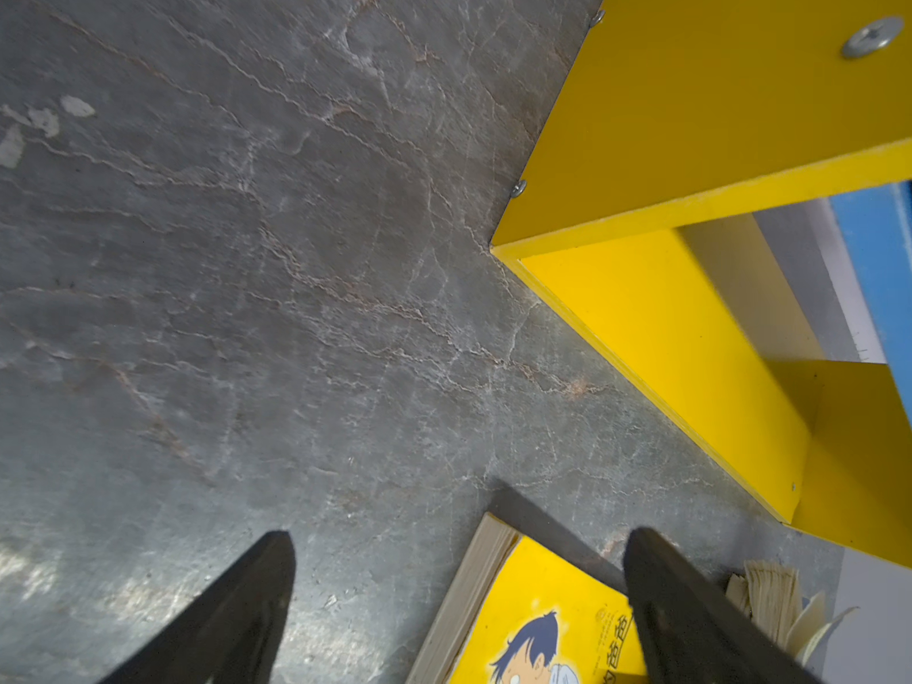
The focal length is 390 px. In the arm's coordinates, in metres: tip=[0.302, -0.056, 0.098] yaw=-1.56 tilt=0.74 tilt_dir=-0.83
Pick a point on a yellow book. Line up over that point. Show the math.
Yellow book: at (531, 622)
Where the gripper would land: (332, 459)
Offset right in the image ≈ 0.100 m
Offset up in the image ≈ -0.093 m
Image right, in the arm's axes = (cos(yaw), sin(yaw)) = (cos(-1.56), sin(-1.56)) = (0.011, -1.000)
Image up, in the arm's axes = (-sin(yaw), cos(yaw)) = (1.000, 0.011)
Move = offset right × image right + offset up × image up = 0.100 × (0.011, -1.000) + (-0.093) × (1.000, 0.011) = (-0.092, -0.101) m
Goal = tip + move = (0.302, -0.056) + (-0.092, -0.101) = (0.210, -0.157) m
Distance to move = √((-0.092)² + (-0.101)²) = 0.137 m
Lined up before moving (within 0.02 m)? 0.137 ≥ 0.02, so no
